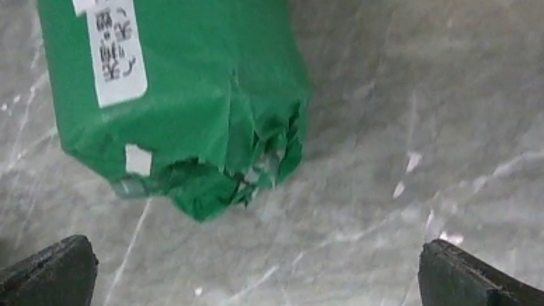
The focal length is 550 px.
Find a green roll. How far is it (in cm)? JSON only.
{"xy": [205, 134], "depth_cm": 20.4}
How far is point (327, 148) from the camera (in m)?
0.283
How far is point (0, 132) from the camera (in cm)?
35.0
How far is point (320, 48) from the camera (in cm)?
29.0
